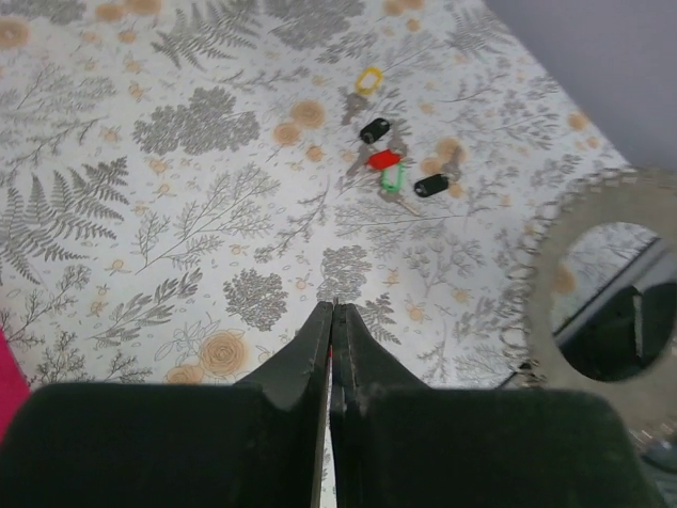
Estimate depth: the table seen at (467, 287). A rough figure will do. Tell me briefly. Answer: Maybe 46 cm.
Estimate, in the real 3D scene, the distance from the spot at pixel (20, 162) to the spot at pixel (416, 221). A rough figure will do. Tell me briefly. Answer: approx 40 cm
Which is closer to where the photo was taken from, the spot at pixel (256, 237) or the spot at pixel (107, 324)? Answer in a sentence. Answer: The spot at pixel (107, 324) is in front.
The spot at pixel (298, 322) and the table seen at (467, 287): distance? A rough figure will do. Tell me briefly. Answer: Best guess: 19 cm.
